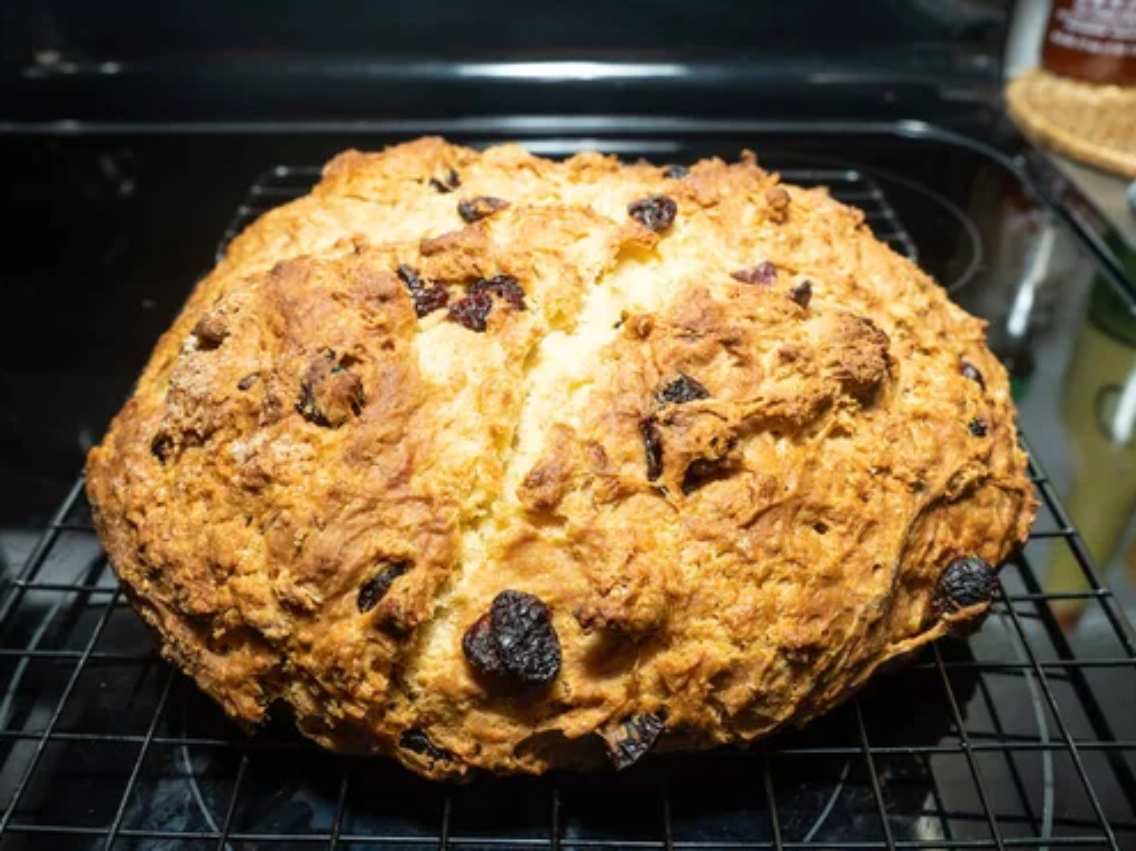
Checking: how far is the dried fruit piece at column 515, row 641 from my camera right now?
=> 0.350 m
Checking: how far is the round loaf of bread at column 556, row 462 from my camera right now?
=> 0.363 m
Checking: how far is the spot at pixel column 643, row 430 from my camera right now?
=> 0.371 m
